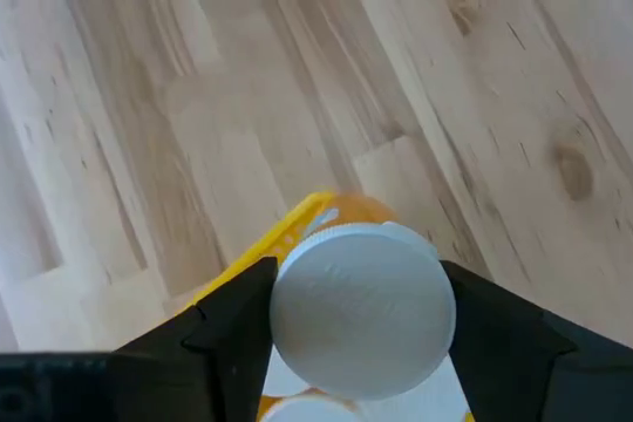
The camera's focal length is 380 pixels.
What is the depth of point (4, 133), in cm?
23.7
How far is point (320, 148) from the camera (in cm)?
22.3
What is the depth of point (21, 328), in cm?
22.7
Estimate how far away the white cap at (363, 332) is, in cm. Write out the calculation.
Actual size ≈ 4.4 cm
Edges: (360, 224), (365, 397)
Size in the image = sqrt((365 - 360)^2 + (397 - 224)^2) = 173 px
Distance = focal length * actual size / size in the image = 380 * 4.4 / 173 = 9.7 cm
